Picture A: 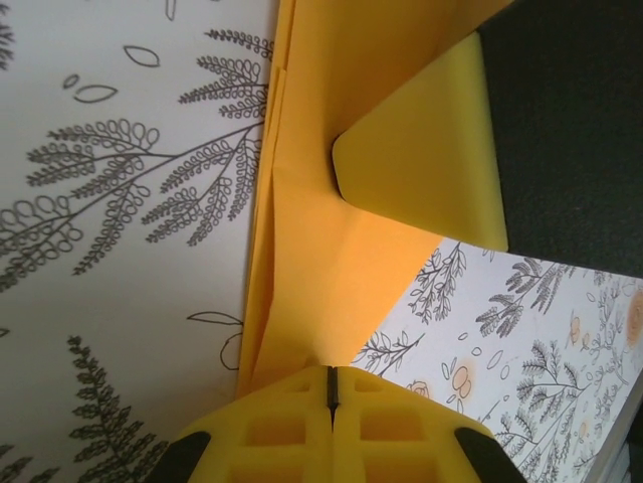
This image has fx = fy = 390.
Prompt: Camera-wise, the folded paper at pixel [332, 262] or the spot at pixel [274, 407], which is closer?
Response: the spot at pixel [274, 407]

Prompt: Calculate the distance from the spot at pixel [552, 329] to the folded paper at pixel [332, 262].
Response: 0.140 meters

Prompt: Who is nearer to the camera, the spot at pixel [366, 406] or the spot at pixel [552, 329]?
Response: the spot at pixel [366, 406]

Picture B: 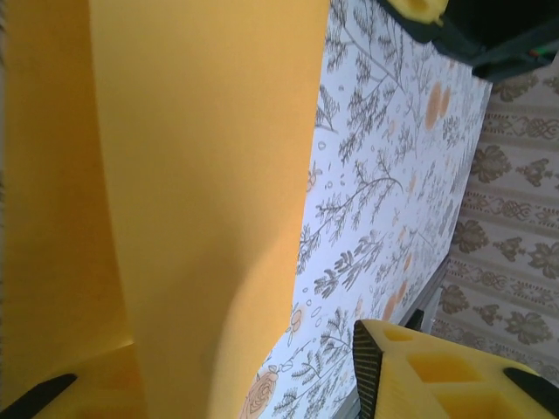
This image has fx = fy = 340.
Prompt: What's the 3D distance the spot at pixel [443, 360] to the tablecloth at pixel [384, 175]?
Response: 0.173 meters

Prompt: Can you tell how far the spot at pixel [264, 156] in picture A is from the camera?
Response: 0.081 meters

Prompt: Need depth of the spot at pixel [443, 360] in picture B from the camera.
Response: 0.070 meters

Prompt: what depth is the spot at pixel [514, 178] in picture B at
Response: 0.579 meters

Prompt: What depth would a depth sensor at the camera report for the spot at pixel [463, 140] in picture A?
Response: 0.062 meters

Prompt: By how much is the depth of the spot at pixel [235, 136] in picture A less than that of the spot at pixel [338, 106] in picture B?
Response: 0.076 meters

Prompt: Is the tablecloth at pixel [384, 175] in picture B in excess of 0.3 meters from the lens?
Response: no

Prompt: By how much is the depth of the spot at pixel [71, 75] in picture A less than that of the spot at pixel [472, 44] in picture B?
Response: 0.056 meters

